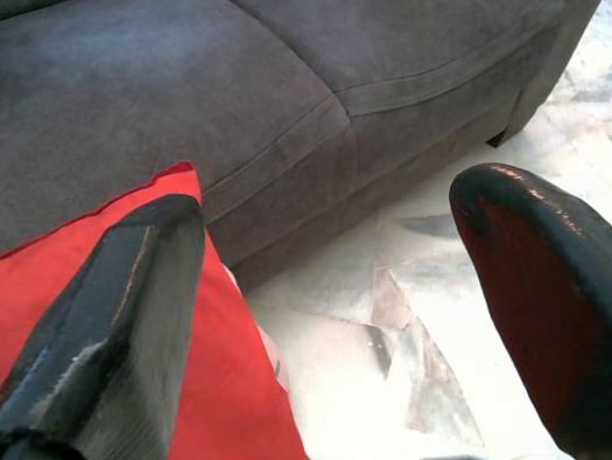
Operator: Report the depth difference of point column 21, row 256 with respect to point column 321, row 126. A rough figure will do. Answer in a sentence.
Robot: My estimate is -19 centimetres.
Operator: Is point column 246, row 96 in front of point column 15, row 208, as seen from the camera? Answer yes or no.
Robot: No
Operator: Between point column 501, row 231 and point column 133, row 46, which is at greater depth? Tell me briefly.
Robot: Point column 133, row 46, by depth.
